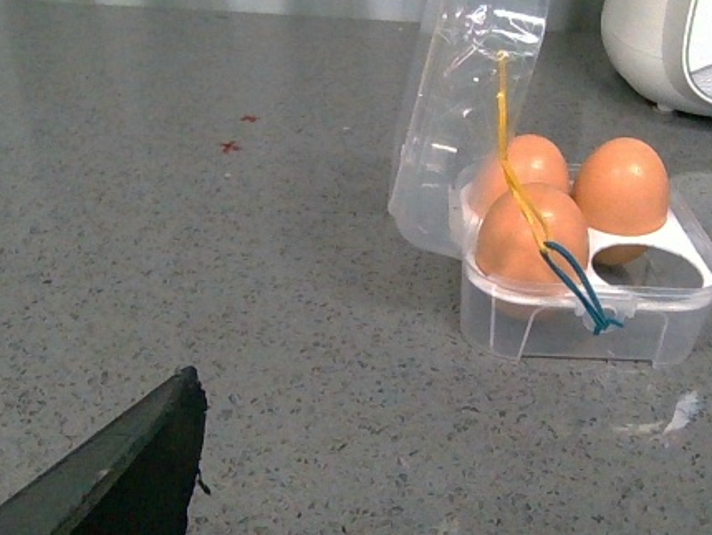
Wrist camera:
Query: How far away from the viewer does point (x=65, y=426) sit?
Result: Around 22.5 centimetres.
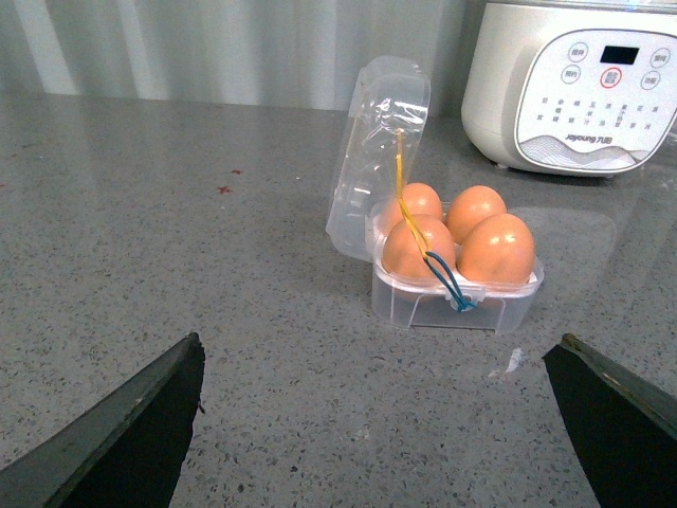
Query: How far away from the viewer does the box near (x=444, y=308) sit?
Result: Around 24.2 centimetres.
